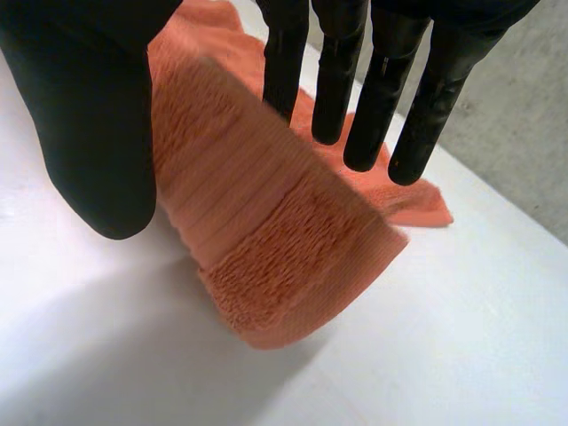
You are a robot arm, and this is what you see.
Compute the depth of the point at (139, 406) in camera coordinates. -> 14 centimeters
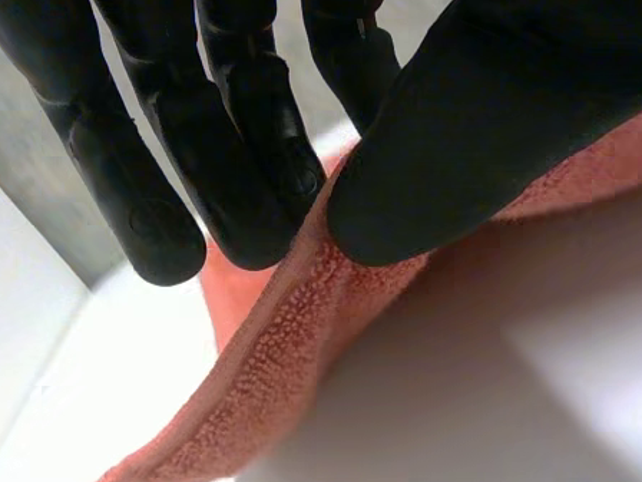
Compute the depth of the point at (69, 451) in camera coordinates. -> 33 centimeters
